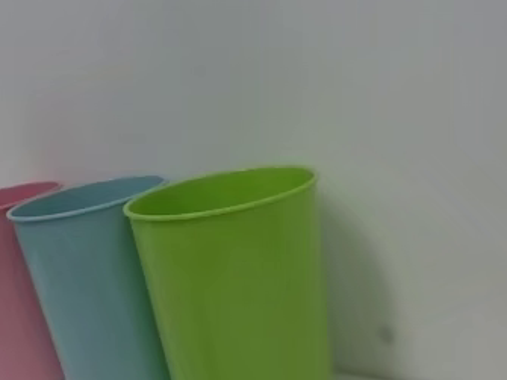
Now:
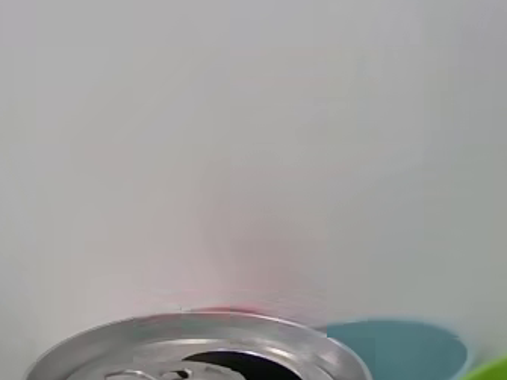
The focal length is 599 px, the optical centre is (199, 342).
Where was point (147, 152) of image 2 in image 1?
out of view
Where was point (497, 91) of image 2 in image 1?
[175, 23]
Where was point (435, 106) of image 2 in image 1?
[145, 31]
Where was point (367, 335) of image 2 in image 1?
[119, 185]
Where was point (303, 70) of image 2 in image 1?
[71, 2]
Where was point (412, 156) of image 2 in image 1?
[137, 64]
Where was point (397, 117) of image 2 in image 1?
[127, 37]
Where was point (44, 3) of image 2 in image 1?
out of view
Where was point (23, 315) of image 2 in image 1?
out of view
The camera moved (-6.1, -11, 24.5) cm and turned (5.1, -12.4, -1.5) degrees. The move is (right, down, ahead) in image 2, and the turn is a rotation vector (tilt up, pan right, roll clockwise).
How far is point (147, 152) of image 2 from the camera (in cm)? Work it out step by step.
Match in image 1: out of view, so can't triangulate
Estimated depth ≈ 58.6 cm
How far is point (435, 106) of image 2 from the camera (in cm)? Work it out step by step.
Match in image 1: (145, 31)
Lens distortion: small
Corrected for the turn = (145, 31) rotated by (-5.1, 12.4, 1.5) degrees = (282, 95)
Shift in x = 282 - 435 = -153 px
Pixels from centre = 282 - 199 = 83 px
Depth = (focal length × move right - pixels from centre × move ahead) / shift = (599 × (-6.1) - 83 × 24.5) / (-153) = (-3653.9 - 2033.5) / (-153) = -5687.4 / (-153) = 37.2 cm
